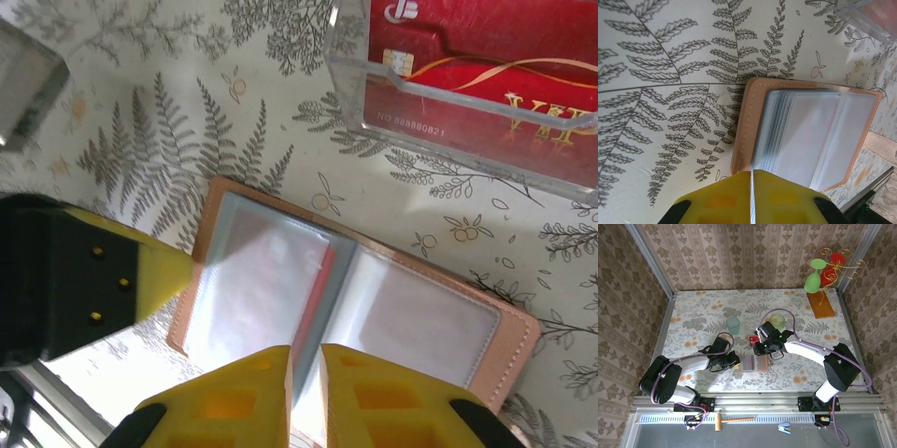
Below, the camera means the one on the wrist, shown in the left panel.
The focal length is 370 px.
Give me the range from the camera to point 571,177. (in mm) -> Point 571,177 has a depth from the camera of 122 mm.
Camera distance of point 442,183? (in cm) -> The distance from the camera to point 442,183 is 15 cm.
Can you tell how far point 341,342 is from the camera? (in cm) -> From where the picture was taken, point 341,342 is about 16 cm away.
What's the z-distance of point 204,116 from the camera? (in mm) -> From the lens, point 204,116 is about 197 mm away.
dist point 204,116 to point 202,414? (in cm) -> The distance separating point 204,116 and point 202,414 is roughly 16 cm.
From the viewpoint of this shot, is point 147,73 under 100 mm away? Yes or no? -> no
